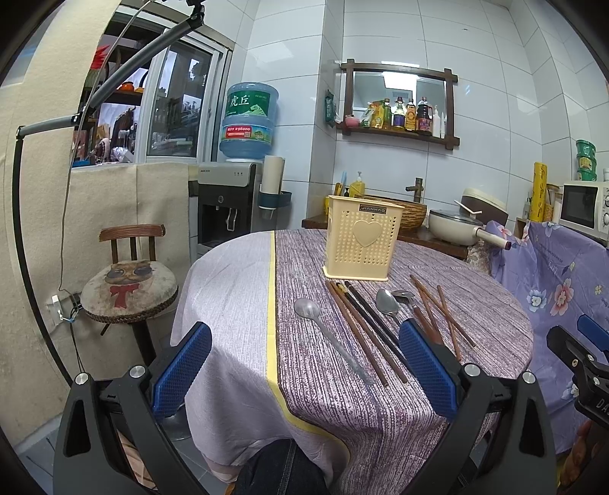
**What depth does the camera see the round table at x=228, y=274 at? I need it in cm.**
Roughly 41.6 centimeters.

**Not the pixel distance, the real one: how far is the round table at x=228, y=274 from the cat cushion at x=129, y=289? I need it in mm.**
Roughly 334 millimeters.

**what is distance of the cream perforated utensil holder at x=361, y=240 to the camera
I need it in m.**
Roughly 0.423 meters.

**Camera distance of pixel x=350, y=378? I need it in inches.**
Roughly 8.1 inches.

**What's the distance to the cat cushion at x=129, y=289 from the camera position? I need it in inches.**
Roughly 19.1 inches.

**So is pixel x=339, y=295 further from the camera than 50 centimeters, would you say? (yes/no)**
No.

